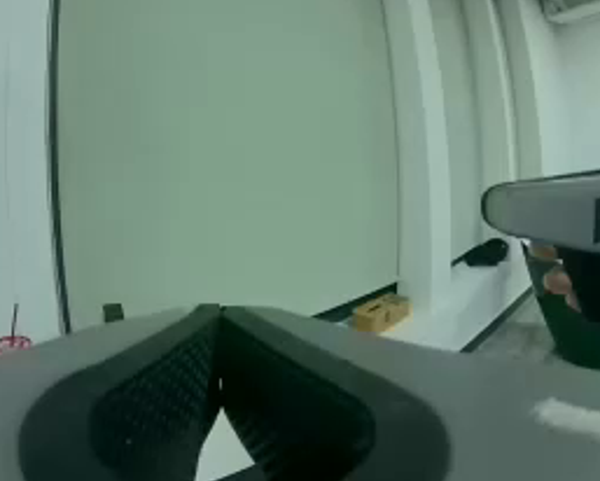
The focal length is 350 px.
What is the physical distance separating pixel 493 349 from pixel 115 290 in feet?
6.728

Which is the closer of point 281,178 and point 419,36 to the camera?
point 281,178

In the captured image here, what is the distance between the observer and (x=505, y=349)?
2.078 metres

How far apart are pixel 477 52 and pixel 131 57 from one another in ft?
7.242

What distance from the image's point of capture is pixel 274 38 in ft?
3.712

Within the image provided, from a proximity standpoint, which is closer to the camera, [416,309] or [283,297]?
[283,297]

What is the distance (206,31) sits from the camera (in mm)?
963

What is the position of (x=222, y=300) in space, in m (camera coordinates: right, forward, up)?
(-0.254, 1.211, -0.209)

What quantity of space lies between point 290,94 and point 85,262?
0.909 meters

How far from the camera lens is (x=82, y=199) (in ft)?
2.809

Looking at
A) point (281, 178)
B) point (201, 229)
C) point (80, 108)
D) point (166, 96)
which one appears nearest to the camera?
point (80, 108)

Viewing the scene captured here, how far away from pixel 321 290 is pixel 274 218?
0.394 meters

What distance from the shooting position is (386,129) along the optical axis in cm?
159.1

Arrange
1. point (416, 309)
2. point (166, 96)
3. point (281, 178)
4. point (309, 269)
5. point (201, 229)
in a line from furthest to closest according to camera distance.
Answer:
point (416, 309)
point (309, 269)
point (281, 178)
point (201, 229)
point (166, 96)

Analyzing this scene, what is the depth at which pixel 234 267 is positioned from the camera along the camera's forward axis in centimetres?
121.3

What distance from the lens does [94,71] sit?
0.783m

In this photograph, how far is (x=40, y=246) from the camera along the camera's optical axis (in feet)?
2.185

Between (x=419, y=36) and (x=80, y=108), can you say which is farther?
(x=419, y=36)

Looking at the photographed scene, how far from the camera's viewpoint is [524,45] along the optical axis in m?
2.446

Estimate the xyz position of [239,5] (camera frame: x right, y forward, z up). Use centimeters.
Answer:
(-17.9, 101.6, 80.1)

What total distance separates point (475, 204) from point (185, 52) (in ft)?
6.526

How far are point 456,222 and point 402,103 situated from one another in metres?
0.857

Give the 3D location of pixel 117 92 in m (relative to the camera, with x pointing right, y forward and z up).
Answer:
(-0.513, 0.841, 0.408)
